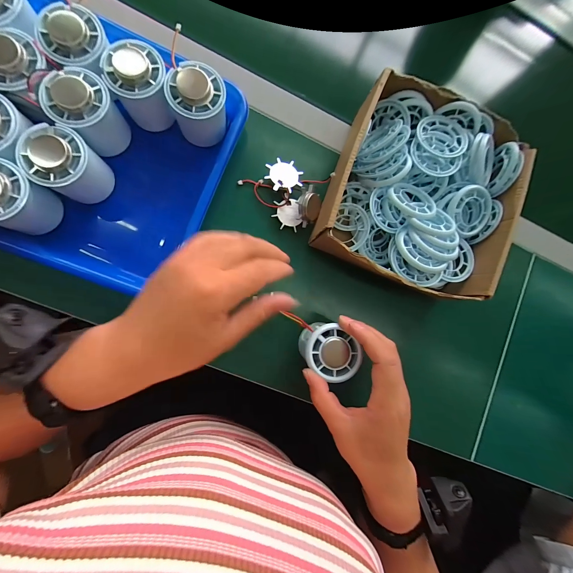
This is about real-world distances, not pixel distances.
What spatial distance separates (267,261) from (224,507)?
171 mm

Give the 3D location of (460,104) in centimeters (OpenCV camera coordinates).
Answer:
(19.2, -20.1, 28.3)

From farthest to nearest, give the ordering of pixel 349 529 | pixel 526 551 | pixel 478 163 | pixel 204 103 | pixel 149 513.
pixel 526 551
pixel 478 163
pixel 204 103
pixel 349 529
pixel 149 513

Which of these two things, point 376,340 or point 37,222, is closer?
point 376,340

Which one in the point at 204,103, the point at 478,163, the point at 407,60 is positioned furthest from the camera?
the point at 407,60

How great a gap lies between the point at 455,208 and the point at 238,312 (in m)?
0.266

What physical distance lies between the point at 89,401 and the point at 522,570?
722 mm

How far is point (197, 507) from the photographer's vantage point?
0.163 metres

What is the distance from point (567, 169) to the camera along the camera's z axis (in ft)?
2.564

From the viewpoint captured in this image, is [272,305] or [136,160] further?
[136,160]

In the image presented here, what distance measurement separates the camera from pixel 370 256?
12.17 inches

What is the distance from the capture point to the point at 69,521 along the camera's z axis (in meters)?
0.139

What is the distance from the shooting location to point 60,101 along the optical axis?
221mm

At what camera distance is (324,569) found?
17.1 cm

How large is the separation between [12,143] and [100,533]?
0.975 feet

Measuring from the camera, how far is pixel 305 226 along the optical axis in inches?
11.91

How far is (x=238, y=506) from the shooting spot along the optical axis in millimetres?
176

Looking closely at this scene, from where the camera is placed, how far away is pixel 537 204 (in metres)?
0.880

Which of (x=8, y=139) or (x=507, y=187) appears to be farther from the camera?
(x=507, y=187)

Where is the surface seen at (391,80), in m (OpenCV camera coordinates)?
(0.109, -0.216, 0.269)

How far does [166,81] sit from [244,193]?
12.1cm

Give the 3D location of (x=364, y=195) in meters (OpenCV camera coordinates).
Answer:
(0.091, -0.107, 0.302)

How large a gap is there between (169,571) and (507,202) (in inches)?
16.62
